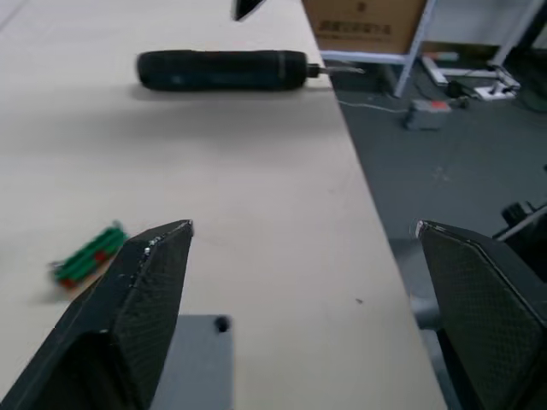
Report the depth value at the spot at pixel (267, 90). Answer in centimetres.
approx. 35.8 cm
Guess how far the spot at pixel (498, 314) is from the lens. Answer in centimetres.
approx. 6.5 cm
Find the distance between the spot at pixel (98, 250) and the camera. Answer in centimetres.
approx. 20.1 cm
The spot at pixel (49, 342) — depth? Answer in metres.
approx. 0.055 m
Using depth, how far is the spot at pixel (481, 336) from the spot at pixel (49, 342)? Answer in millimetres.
approx. 83 mm
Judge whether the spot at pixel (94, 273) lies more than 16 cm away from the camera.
yes
